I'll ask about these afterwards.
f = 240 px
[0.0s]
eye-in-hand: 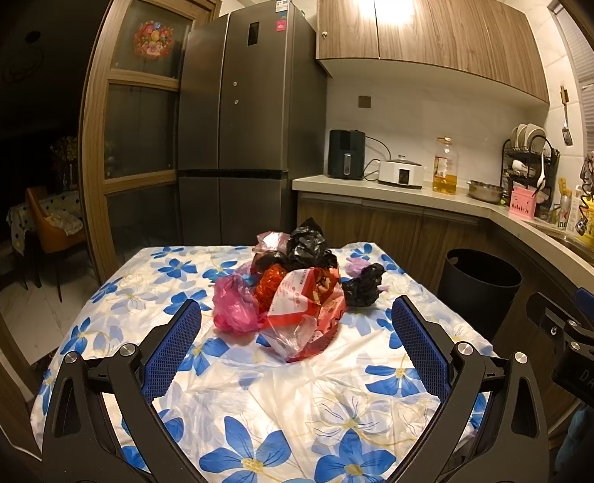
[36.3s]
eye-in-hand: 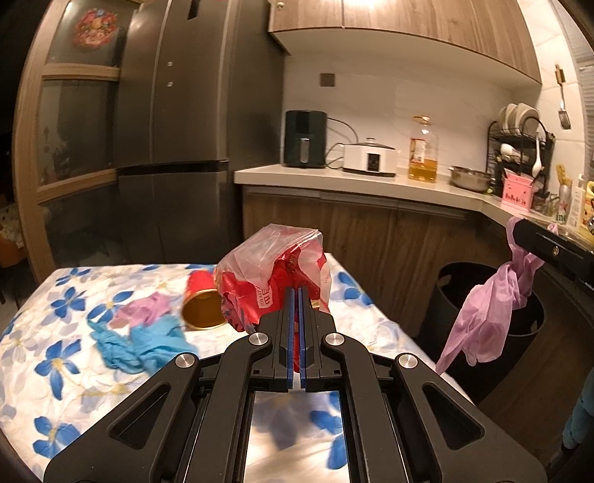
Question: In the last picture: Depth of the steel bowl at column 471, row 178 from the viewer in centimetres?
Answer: About 91.8 centimetres from the camera.

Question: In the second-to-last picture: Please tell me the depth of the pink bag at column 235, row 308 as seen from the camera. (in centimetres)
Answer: It's about 30.4 centimetres away.

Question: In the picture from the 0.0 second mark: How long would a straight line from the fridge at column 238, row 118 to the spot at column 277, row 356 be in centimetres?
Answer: I'd say 104.0 centimetres.

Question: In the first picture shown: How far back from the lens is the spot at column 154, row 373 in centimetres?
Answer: 6.2 centimetres or so.

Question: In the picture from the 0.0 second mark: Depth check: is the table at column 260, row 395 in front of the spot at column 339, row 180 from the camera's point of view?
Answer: Yes

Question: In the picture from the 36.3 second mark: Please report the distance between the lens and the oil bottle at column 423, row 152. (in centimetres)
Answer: That's 96.0 centimetres.

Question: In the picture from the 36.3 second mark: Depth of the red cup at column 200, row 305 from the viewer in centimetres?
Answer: Maybe 29.5 centimetres.

